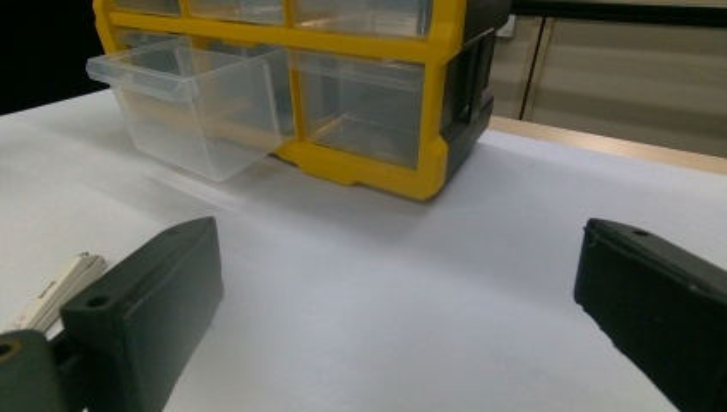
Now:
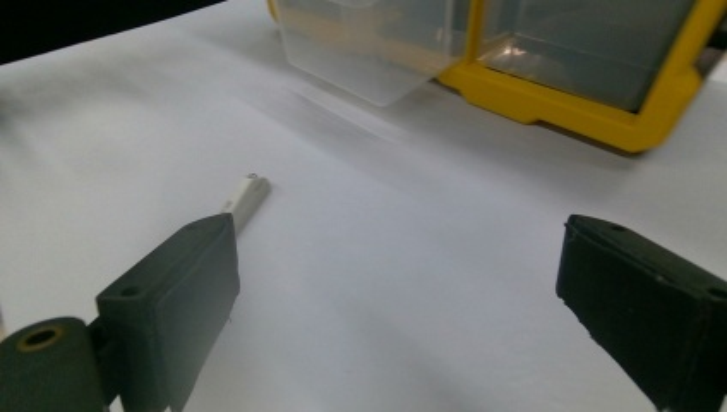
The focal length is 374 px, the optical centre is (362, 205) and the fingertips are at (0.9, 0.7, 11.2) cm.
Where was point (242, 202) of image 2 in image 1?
[67, 281]
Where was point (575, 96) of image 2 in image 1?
[378, 161]
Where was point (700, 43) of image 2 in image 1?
[437, 119]
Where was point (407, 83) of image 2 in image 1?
[246, 159]
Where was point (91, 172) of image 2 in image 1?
out of view
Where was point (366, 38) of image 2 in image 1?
[204, 122]
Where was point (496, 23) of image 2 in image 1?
[320, 107]
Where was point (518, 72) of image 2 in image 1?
[339, 146]
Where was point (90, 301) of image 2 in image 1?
out of view
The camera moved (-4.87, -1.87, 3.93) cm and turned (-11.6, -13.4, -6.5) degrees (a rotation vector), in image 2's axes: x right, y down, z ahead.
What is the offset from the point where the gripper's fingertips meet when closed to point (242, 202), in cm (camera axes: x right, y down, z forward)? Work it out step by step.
Same point in image 1: (67, 281)
Lens distortion: small
With the camera's turn undone = (67, 281) rotated by (11.6, 13.4, 6.5) degrees = (189, 175)
Disparity in x = 189 - 242 = -53 px
Pixels from centre = 189 - 362 = -173 px
Depth = (focal length × move right - pixels from centre × move ahead) / disparity = (374 × (-4.87) - (-173) × 3.93) / (-53) = (-1821.38 - (-679.89)) / (-53) = -1141.49 / (-53) = 21.5 cm
Right of the camera = (x - centre x) × depth / focal length = (242 - 362) × 21.5 / 374 = -6.9 cm
Down from the camera = (y - centre y) × depth / focal length = (202 - 205) × 21.5 / 374 = -0.2 cm
From the fingertips = (right, down, depth) - fingertips = (-6.9, -0.2, 21.5) - (0.9, 0.7, 11.2) = (-7.8, -0.9, 10.3) cm
Between the fingers? no
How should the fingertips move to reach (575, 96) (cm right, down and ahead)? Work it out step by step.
Same point in image 1: (378, 161)
Lens distortion: small
With the camera's turn undone = (378, 161) rotated by (11.6, 13.4, 6.5) degrees = (481, 85)
Disparity in x = 481 - 575 = -94 px
Pixels from centre = 481 - 362 = 119 px
Depth = (focal length × move right - pixels from centre × move ahead) / disparity = (374 × (-4.87) - 119 × 3.93) / (-94) = (-1821.38 - 467.67) / (-94) = -2289.05 / (-94) = 24.4 cm
Right of the camera = (x - centre x) × depth / focal length = (575 - 362) × 24.4 / 374 = 13.9 cm
Down from the camera = (y - centre y) × depth / focal length = (96 - 205) × 24.4 / 374 = -7.1 cm
From the fingertips = (right, down, depth) - fingertips = (13.9, -7.1, 24.4) - (0.9, 0.7, 11.2) = (13.0, -7.8, 13.2) cm
Between the fingers? no
